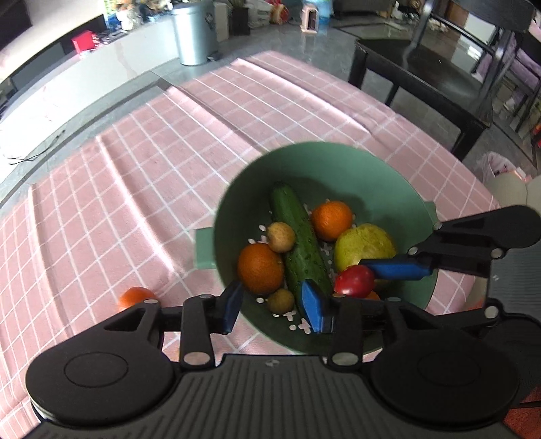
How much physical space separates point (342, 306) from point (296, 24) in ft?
7.854

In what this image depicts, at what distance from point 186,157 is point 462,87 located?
0.747 m

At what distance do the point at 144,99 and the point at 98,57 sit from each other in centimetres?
44.4

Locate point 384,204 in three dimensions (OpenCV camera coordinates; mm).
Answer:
(120, -23, 251)

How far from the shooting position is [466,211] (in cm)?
30.3

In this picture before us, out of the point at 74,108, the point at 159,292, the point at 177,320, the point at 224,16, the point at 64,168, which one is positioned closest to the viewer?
the point at 177,320

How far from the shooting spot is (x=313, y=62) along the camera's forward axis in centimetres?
129.5

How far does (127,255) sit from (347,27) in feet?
8.394

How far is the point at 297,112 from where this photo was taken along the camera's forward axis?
383 mm

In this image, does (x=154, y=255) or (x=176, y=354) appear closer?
(x=176, y=354)

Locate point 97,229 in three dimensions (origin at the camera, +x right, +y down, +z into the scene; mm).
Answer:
(-230, 5, 276)

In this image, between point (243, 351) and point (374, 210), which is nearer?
point (243, 351)

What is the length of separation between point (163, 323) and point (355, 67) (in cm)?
74.4

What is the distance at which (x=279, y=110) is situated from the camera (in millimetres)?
384

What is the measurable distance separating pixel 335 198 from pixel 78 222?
34.6cm

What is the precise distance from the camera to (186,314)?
0.280ft

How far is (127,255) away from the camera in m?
0.261

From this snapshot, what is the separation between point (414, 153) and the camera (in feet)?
1.151

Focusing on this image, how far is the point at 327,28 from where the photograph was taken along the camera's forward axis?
5.483 feet

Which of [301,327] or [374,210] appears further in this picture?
[374,210]

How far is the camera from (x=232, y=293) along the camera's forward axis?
12.0 centimetres

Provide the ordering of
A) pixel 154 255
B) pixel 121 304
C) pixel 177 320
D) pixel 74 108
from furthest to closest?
pixel 74 108 > pixel 154 255 > pixel 121 304 > pixel 177 320

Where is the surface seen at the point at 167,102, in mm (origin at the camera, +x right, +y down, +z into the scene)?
(-193, -229, 400)
